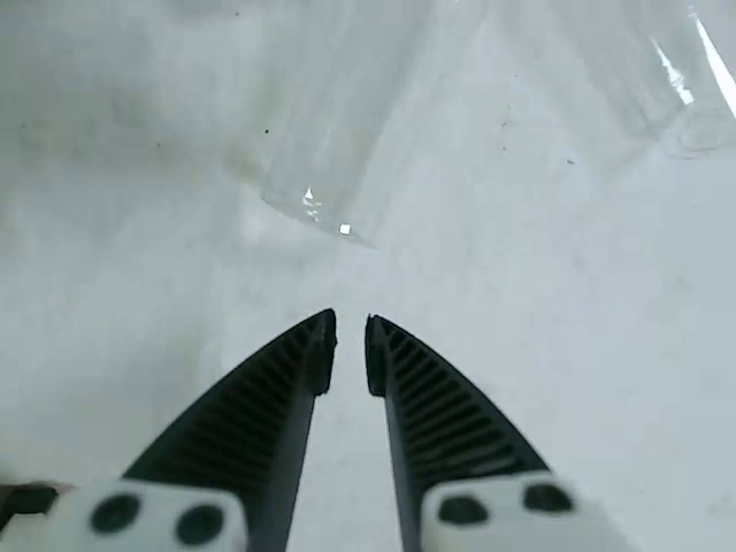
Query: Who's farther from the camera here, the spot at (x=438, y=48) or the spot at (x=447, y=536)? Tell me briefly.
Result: The spot at (x=438, y=48) is more distant.
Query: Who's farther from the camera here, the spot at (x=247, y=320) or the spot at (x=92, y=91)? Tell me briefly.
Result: The spot at (x=247, y=320) is more distant.
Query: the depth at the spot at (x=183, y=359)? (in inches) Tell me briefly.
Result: About 7.5 inches.
